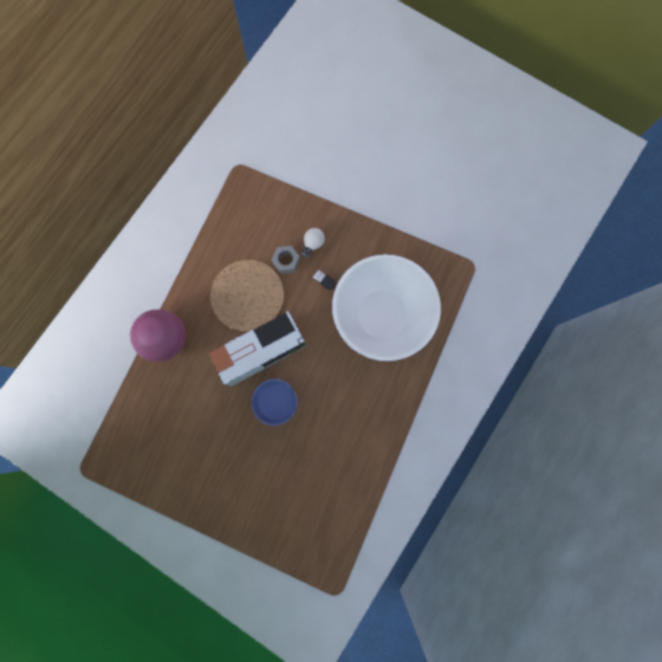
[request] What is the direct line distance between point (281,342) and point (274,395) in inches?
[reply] roughly 3.0 inches
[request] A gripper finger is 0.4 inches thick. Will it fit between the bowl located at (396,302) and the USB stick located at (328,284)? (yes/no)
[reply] yes
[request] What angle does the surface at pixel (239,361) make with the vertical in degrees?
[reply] roughly 90°
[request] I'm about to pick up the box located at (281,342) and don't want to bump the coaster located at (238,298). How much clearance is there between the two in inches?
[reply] roughly 0.2 inches
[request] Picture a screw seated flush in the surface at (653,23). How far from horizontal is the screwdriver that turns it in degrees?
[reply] roughly 0°
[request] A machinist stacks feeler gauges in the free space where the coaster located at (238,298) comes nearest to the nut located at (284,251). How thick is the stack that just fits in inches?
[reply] roughly 0.2 inches
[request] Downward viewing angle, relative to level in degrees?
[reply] roughly 80°
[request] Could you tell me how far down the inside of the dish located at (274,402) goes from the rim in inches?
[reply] roughly 0.7 inches
